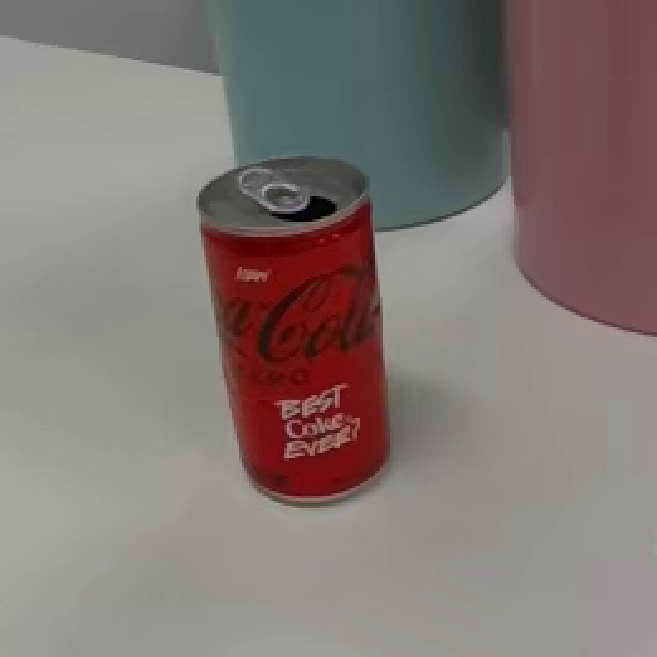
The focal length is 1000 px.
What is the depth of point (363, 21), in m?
0.44
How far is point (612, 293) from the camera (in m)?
0.39
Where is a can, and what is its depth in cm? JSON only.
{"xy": [293, 268], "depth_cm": 28.2}
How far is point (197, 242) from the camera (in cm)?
50.1
